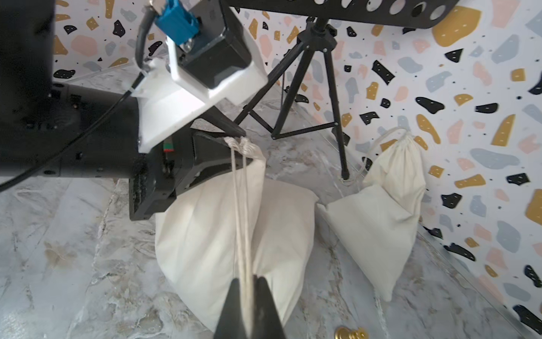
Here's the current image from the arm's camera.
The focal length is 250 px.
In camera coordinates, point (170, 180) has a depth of 6.3 inches.
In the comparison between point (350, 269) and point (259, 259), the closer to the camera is point (259, 259).
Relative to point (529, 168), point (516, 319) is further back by 4.6 inches.
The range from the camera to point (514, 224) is 20.2 inches.
